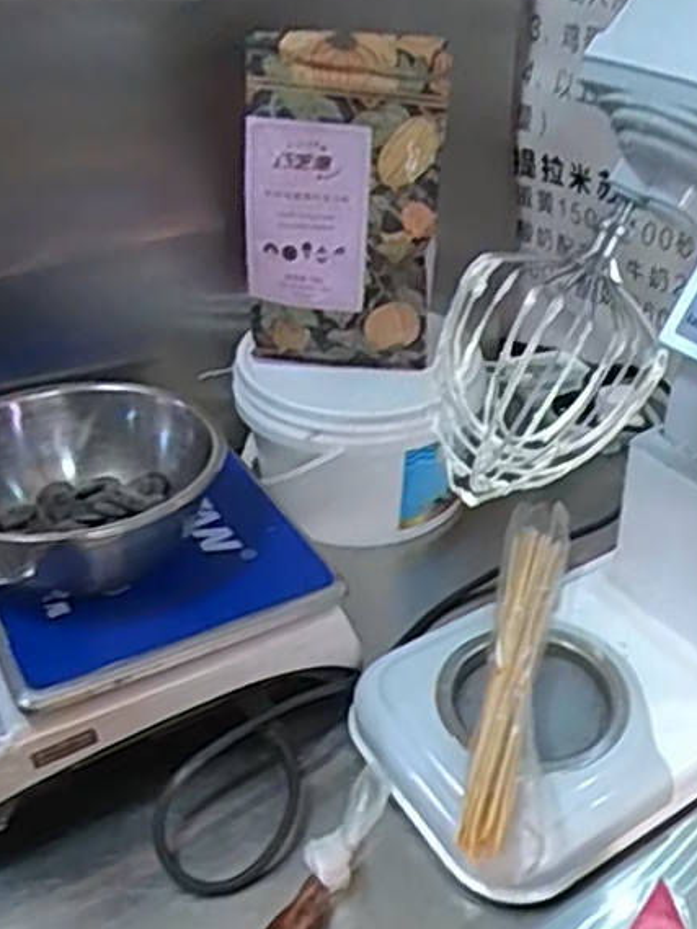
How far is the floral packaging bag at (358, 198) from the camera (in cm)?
83.7
